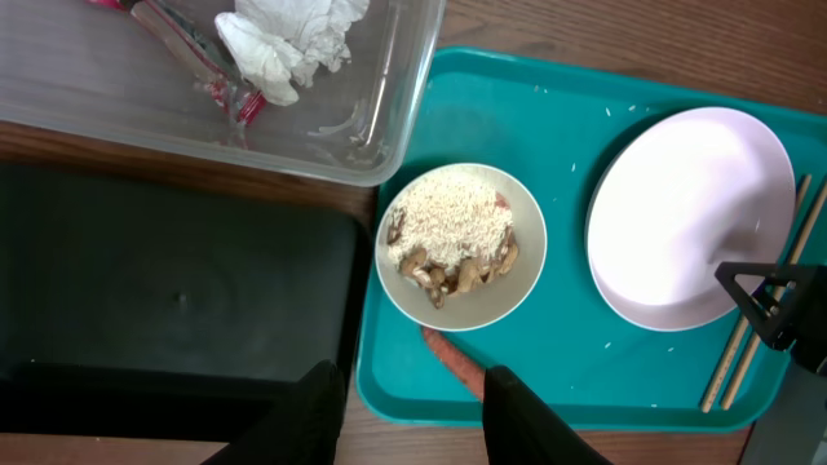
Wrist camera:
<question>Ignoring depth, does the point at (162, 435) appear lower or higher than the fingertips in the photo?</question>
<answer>Lower.</answer>
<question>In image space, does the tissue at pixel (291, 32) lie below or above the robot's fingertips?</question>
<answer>Above.</answer>
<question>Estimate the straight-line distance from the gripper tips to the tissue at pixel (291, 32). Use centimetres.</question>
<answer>22.6 cm.</answer>
